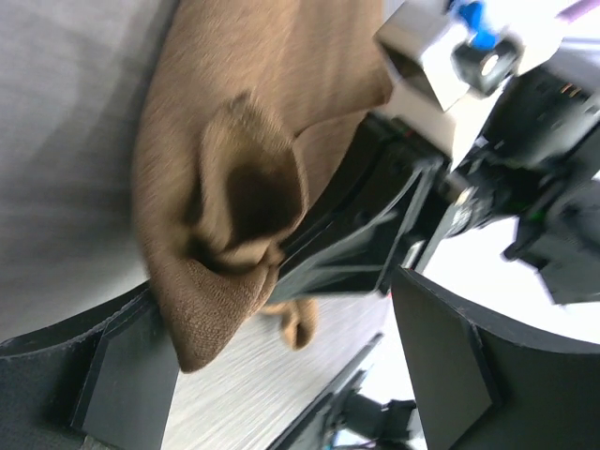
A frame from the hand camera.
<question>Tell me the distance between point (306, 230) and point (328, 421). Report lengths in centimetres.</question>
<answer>I get 43.0 cm.</answer>
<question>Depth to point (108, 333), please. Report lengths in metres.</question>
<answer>The camera is 0.080 m from point (108, 333).</answer>
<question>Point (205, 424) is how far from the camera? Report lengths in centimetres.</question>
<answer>23.6 cm from the camera.</answer>
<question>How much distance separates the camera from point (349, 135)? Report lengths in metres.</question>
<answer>Approximately 0.265 m.</answer>
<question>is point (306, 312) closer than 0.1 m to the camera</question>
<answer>no</answer>
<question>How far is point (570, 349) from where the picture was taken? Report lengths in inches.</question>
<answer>2.4 in from the camera.</answer>
